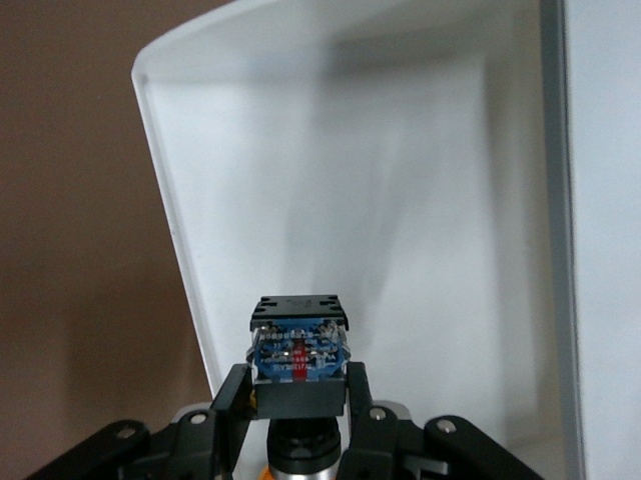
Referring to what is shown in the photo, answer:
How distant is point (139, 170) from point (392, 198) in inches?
10.30

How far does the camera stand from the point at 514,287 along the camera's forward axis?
0.32m

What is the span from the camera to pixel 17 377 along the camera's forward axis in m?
0.42

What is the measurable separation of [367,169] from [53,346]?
38.9 centimetres

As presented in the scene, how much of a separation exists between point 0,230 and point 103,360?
0.17m

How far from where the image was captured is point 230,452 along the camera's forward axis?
0.408 feet

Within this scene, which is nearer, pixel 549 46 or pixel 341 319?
pixel 341 319

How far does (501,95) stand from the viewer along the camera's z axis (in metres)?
0.30

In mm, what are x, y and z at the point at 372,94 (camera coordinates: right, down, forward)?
(38, -114, 299)

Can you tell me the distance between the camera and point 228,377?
0.479 feet

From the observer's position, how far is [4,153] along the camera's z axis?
1.252 ft

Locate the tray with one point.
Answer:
(350,180)

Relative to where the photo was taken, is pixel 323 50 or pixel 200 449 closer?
pixel 200 449

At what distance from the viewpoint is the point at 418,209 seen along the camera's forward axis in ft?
1.02

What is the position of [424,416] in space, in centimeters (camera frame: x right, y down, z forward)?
(9.1, 15.7, 34.5)

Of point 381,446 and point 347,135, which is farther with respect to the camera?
point 347,135

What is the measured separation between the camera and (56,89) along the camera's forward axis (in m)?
0.38

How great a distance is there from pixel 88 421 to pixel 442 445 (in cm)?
47.6
